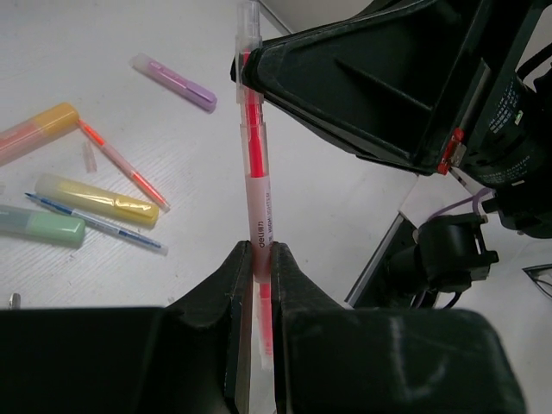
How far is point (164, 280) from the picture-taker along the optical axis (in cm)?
35.7

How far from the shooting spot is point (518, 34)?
0.458 ft

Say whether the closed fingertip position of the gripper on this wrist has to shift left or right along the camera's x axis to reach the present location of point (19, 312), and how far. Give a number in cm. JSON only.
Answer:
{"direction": "left", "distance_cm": 2.1}

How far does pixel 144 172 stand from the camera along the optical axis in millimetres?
394

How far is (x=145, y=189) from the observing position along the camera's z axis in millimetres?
383

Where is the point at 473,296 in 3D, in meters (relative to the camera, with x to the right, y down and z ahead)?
(0.330, 0.142, 0.564)

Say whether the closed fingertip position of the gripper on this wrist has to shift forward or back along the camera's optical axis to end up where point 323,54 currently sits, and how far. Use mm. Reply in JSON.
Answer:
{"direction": "back", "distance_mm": 24}

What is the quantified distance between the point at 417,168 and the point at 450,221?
28.8 cm

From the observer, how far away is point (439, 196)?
633 millimetres

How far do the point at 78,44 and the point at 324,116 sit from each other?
0.434m

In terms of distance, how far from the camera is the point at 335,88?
130 millimetres

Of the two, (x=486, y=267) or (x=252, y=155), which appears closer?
(x=252, y=155)

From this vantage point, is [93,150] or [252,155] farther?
[93,150]

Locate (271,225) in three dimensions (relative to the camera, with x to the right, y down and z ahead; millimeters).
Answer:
(-3, 6, 140)

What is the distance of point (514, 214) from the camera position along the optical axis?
0.758 feet

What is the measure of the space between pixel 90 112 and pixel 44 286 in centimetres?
20.5

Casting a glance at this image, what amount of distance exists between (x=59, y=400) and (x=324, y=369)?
0.078 ft

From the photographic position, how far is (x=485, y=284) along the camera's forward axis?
590mm

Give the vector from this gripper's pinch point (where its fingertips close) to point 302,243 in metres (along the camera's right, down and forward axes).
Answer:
(0.038, 0.026, 0.305)

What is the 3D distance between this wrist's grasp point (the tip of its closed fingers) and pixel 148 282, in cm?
24.4

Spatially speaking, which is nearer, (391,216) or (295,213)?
(295,213)

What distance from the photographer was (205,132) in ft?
1.495

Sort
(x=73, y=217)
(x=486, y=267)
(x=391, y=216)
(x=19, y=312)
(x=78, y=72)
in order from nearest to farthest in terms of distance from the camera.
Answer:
(x=19, y=312)
(x=73, y=217)
(x=486, y=267)
(x=78, y=72)
(x=391, y=216)

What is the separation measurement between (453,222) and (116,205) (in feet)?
1.235

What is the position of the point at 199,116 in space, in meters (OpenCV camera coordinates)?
(-0.108, -0.131, 0.462)

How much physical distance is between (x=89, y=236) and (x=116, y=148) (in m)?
0.110

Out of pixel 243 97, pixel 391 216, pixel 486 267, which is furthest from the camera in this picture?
pixel 391 216
